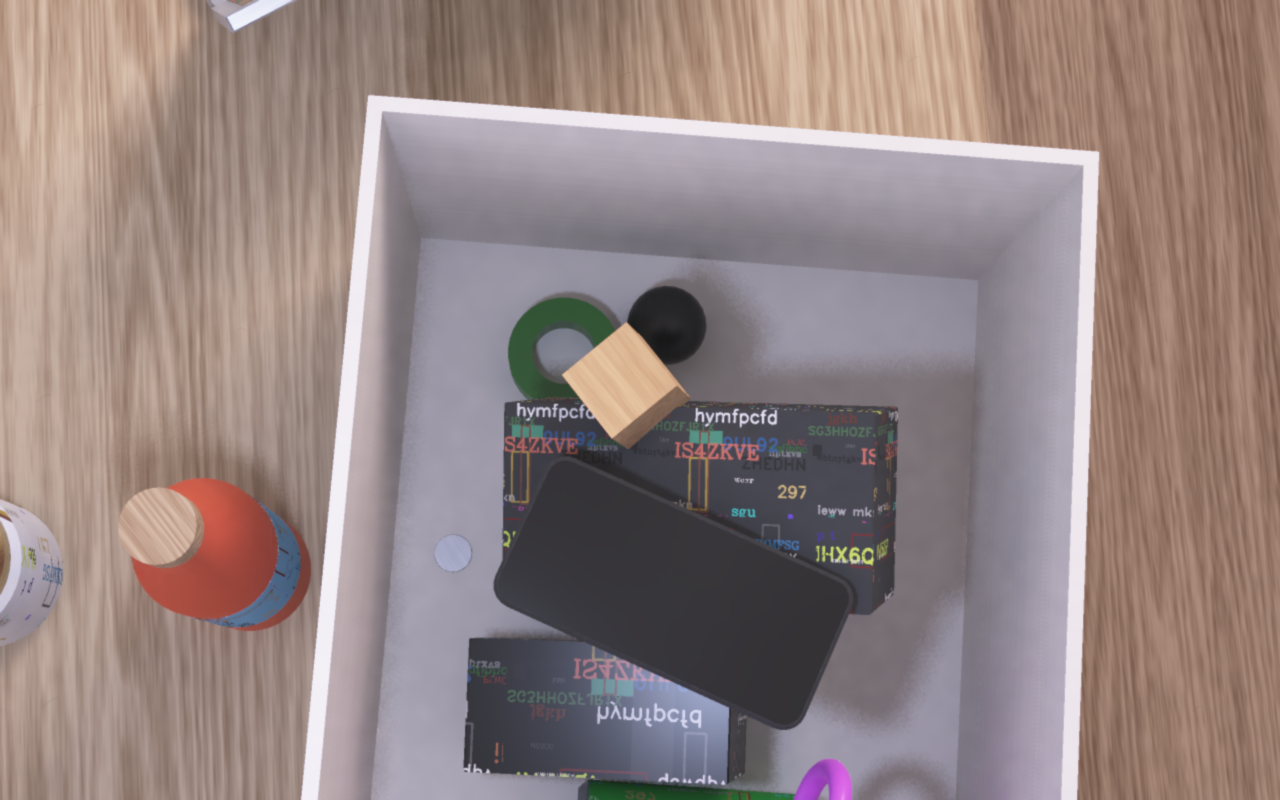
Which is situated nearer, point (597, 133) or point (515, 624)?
point (597, 133)

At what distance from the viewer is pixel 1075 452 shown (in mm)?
807

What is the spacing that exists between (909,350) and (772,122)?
14.0cm

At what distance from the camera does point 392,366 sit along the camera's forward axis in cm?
93.8

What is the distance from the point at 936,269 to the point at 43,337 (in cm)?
45.5

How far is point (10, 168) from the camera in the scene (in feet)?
3.397

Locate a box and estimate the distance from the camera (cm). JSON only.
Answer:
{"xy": [591, 717], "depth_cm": 91.7}

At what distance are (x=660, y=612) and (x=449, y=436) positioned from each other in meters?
0.210

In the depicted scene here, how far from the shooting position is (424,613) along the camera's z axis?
1.004 meters

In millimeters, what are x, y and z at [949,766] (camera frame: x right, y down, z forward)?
(154, 182, 1000)

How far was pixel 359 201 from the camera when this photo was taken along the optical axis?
81.4 cm

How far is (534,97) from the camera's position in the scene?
1051 millimetres

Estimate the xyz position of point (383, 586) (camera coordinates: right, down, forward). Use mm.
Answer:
(-124, 90, 973)

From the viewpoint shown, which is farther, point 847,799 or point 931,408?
point 931,408

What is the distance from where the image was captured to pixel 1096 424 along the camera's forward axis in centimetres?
186.7

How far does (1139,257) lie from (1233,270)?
0.294 ft

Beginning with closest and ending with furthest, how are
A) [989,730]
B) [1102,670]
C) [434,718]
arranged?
[989,730], [434,718], [1102,670]

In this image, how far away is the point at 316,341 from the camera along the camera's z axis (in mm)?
1027
